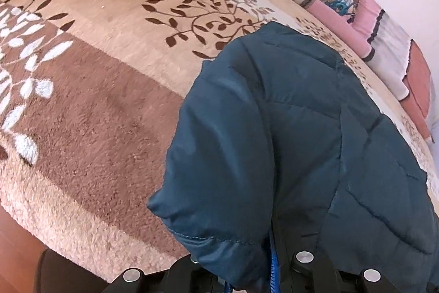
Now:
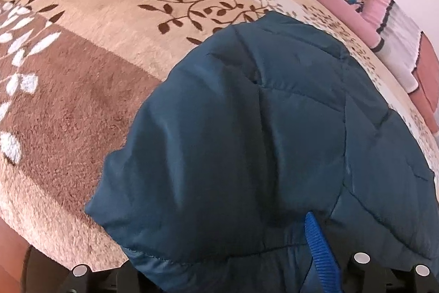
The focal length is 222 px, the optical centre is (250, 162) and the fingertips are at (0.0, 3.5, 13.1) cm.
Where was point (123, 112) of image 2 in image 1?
[138, 119]
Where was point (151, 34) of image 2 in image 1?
[160, 46]
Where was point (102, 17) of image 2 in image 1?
[112, 29]
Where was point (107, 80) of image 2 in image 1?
[122, 88]
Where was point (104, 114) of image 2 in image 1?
[121, 120]
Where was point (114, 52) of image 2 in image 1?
[127, 63]
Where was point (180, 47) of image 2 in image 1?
[187, 60]
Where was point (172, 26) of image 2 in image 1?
[178, 40]
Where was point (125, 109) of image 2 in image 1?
[140, 116]
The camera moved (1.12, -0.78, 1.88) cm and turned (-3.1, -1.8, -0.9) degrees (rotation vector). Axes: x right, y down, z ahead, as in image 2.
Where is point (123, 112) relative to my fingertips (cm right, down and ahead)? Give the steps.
Match in image 1: (138, 119)
Lens distortion: too large to triangulate
Depth by eye ≈ 15.0 cm
Right of the camera ≈ -10.0 cm
Down from the camera ≈ -3.9 cm
From the fingertips = (right, down, depth) - fingertips = (-10.0, -3.9, 15.0) - (0.0, 3.5, 13.1) = (-10.0, -7.4, 1.9) cm
Would the fingertips close on that exact spot? no
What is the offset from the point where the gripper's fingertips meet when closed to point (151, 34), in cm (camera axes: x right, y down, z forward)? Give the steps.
Match in image 1: (160, 46)
Lens distortion: too large to triangulate
Depth by eye ≈ 19.0 cm
Right of the camera ≈ -10.6 cm
Down from the camera ≈ -13.6 cm
From the fingertips = (right, down, depth) - fingertips = (-10.6, -13.6, 19.0) - (0.0, 3.5, 13.1) = (-10.6, -17.1, 5.9) cm
Would the fingertips close on that exact spot? no
